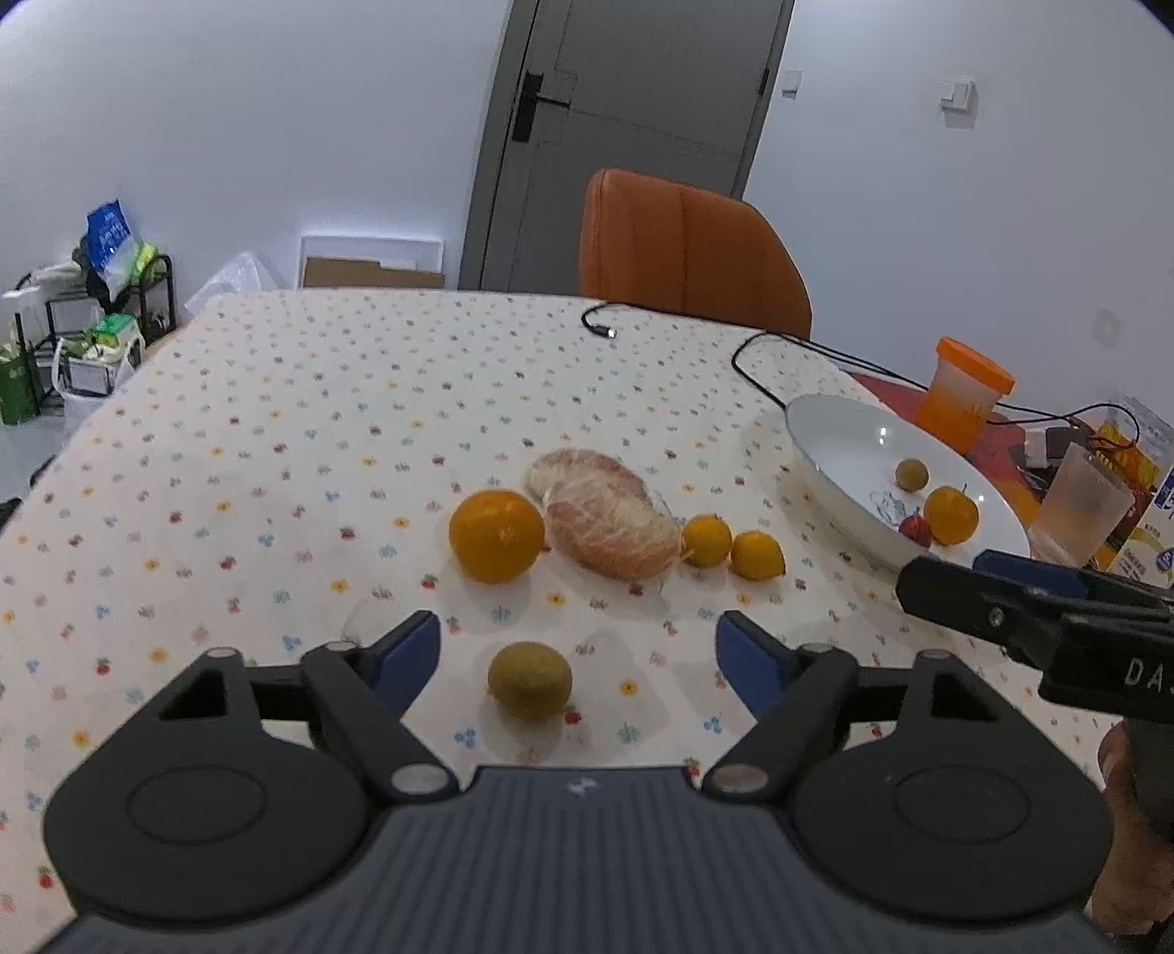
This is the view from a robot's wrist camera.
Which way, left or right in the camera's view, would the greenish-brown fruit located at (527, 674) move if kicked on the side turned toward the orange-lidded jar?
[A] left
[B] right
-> [A]
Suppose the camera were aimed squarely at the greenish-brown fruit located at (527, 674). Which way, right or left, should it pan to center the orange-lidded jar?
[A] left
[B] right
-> [B]
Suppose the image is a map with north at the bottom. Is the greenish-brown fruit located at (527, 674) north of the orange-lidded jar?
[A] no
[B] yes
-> [B]
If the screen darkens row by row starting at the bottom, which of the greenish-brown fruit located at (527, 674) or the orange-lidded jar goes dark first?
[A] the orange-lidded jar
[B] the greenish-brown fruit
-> [B]
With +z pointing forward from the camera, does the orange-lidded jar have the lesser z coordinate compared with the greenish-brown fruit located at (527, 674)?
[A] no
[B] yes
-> [A]
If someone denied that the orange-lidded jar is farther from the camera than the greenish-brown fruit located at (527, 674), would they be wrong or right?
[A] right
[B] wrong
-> [B]
